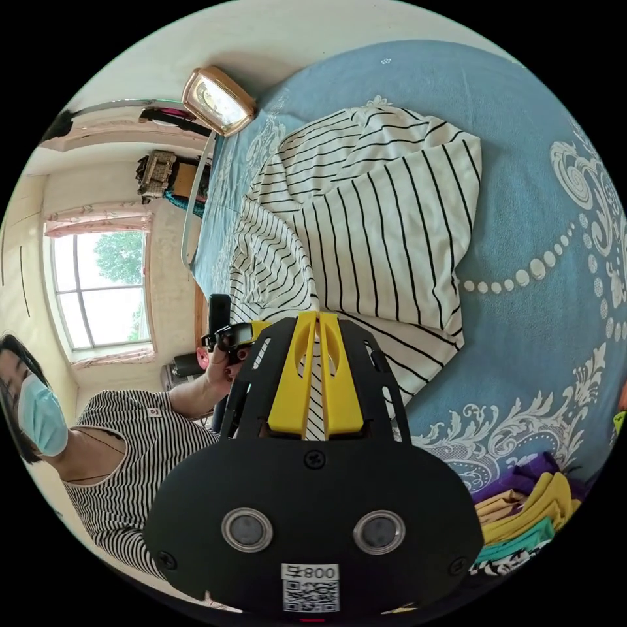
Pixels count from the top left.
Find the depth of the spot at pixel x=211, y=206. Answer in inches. About 27.2 inches from the camera.
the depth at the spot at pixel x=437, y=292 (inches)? I'd say 6.4 inches.
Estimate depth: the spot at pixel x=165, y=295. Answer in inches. It's about 90.4 inches away.
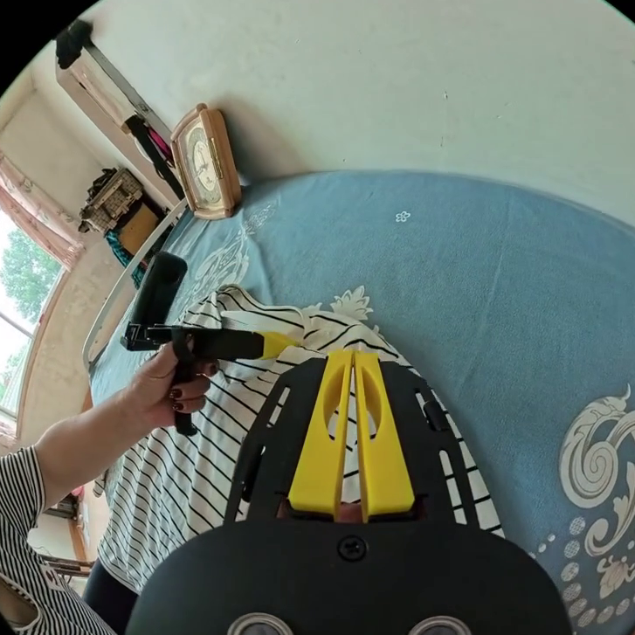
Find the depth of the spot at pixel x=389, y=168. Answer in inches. About 17.1 inches from the camera.
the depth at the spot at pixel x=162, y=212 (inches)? I'd say 70.9 inches.
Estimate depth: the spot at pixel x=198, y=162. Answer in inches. It's about 27.5 inches away.
